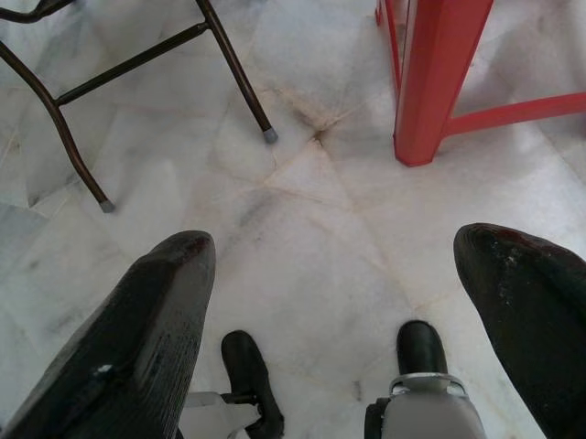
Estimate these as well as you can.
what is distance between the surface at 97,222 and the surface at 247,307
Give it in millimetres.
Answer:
411 mm
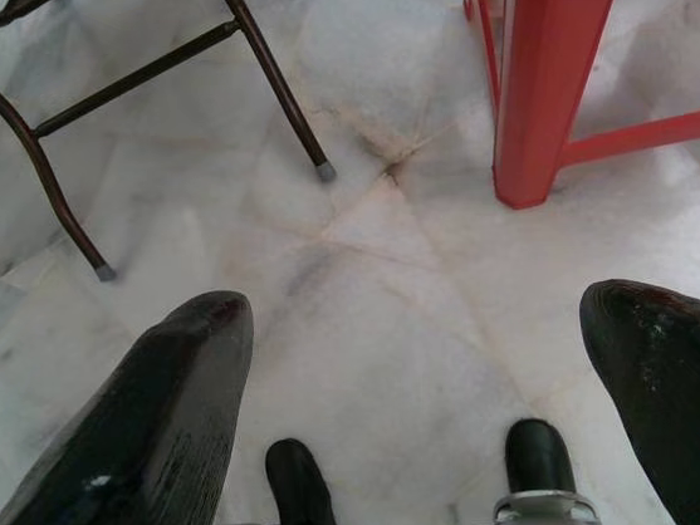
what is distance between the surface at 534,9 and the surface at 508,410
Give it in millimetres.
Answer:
440 mm
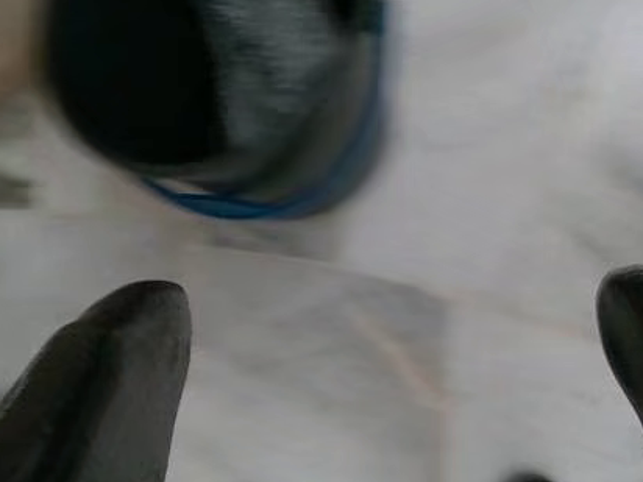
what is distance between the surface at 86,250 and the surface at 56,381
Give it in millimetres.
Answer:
822 mm
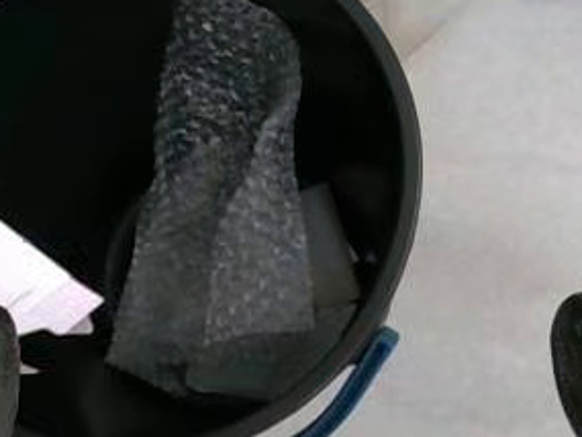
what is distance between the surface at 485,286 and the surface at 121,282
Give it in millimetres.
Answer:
285 mm
